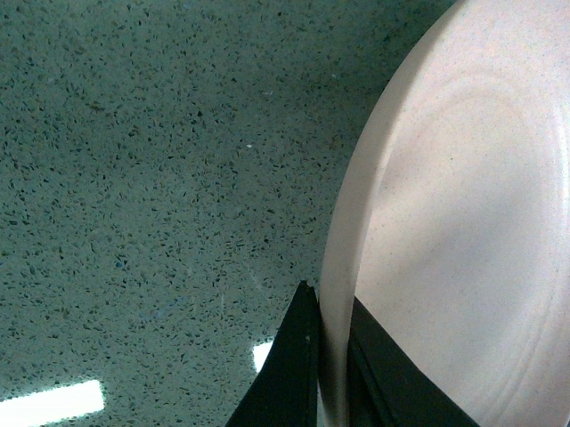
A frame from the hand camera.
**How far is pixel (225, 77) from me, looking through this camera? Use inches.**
7.4 inches

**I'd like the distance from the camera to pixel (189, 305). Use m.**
0.194 metres

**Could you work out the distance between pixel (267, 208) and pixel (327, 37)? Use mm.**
103 millimetres

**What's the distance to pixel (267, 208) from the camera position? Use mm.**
200 millimetres

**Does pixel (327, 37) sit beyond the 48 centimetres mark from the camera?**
No

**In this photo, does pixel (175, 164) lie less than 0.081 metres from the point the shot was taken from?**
No

